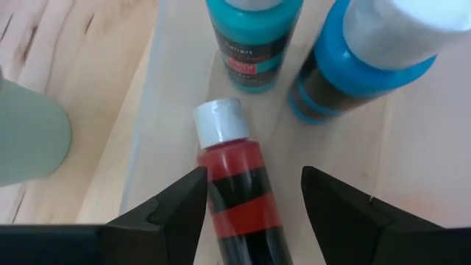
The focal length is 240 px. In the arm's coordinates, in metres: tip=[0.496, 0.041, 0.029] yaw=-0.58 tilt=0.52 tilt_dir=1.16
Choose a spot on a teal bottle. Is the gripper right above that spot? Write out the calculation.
Teal bottle: pixel (250, 37)
Going straight down, the gripper lands at: (259, 176)
Offset right in the picture ≈ -0.001 m
Offset up in the picture ≈ 0.045 m
Picture right, in the arm's axes = (cos(yaw), sin(yaw)) = (cos(-0.58), sin(-0.58)) = (0.836, -0.548)
Picture up, in the arm's axes = (-sin(yaw), cos(yaw)) = (0.548, 0.836)
Move = offset right × picture right + offset up × picture up = -0.001 × (0.836, -0.548) + 0.045 × (0.548, 0.836) = (0.024, 0.038) m
New position = tip + move = (0.496, 0.041) + (0.024, 0.038) = (0.520, 0.079) m
Distance to move = √(0.024² + 0.038²) = 0.045 m
Lined up (within 0.02 m)? 0.045 ≥ 0.02, so no
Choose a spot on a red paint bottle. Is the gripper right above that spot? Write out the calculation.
Red paint bottle: pixel (234, 193)
Going straight down, the gripper lands at: (259, 176)
Offset right in the picture ≈ -0.011 m
Offset up in the picture ≈ -0.007 m
Picture right, in the arm's axes = (cos(yaw), sin(yaw)) = (cos(-0.58), sin(-0.58)) = (0.836, -0.548)
Picture up, in the arm's axes = (-sin(yaw), cos(yaw)) = (0.548, 0.836)
Move = offset right × picture right + offset up × picture up = -0.011 × (0.836, -0.548) + (-0.007) × (0.548, 0.836) = (-0.013, 0.000) m
New position = tip + move = (0.496, 0.041) + (-0.013, 0.000) = (0.483, 0.041) m
Distance to move = √((-0.013)² + 0.000²) = 0.013 m
Lined up (within 0.02 m)? 0.013 < 0.02, so yes
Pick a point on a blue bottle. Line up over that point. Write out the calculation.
Blue bottle: pixel (368, 59)
Going straight down, the gripper lands at: (259, 176)
Offset right in the picture ≈ 0.031 m
Offset up in the picture ≈ 0.031 m
Picture right, in the arm's axes = (cos(yaw), sin(yaw)) = (cos(-0.58), sin(-0.58)) = (0.836, -0.548)
Picture up, in the arm's axes = (-sin(yaw), cos(yaw)) = (0.548, 0.836)
Move = offset right × picture right + offset up × picture up = 0.031 × (0.836, -0.548) + 0.031 × (0.548, 0.836) = (0.043, 0.009) m
New position = tip + move = (0.496, 0.041) + (0.043, 0.009) = (0.539, 0.050) m
Distance to move = √(0.043² + 0.009²) = 0.044 m
Already lined up (within 0.02 m)? 0.044 ≥ 0.02, so no
